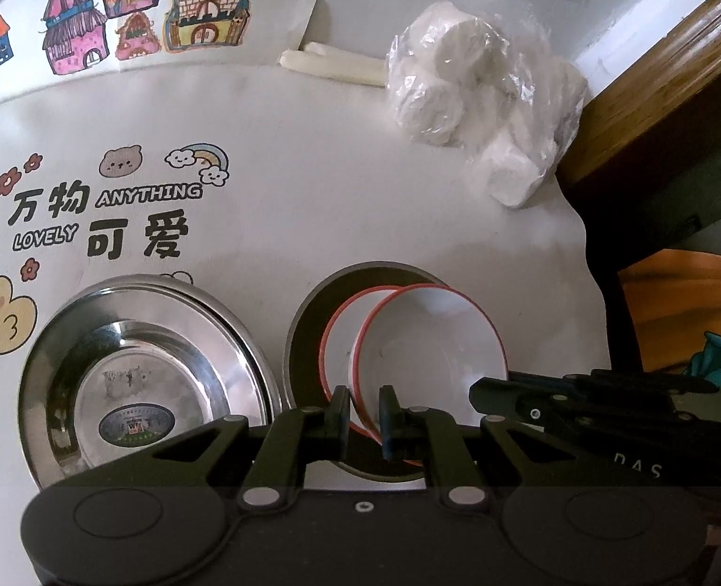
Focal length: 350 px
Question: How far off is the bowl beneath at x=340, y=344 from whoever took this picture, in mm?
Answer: 176

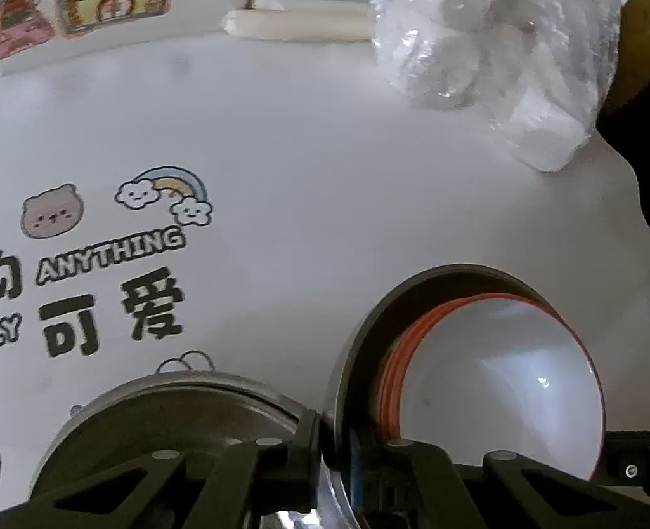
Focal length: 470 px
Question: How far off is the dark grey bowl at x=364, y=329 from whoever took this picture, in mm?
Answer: 153

